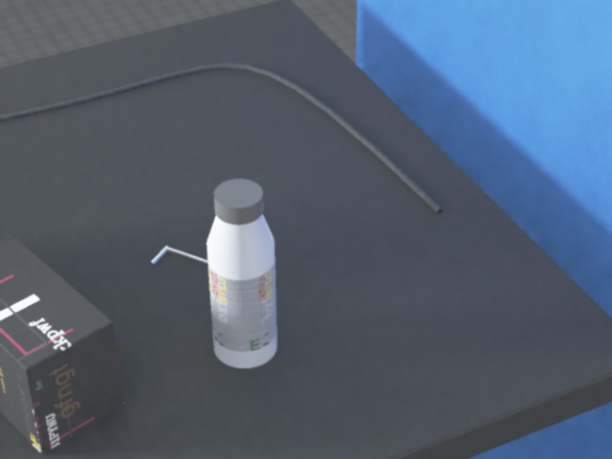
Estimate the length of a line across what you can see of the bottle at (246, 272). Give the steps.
Real span ≈ 4.1 cm
Endpoints: (209, 274), (274, 272)
Span in pixels = √((274 - 209)² + (274 - 272)²) = 65 px
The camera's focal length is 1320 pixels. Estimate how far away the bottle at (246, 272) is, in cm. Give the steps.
Distance = focal length · real span / span in pixels = 1320 · 4.1 / 65 = 83.3 cm
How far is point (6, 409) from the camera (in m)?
0.826
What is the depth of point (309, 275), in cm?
94.3
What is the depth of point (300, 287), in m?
0.933
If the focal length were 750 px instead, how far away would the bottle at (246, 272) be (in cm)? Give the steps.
Distance = focal length · real span / span in pixels = 750 · 4.1 / 65 = 47.3 cm
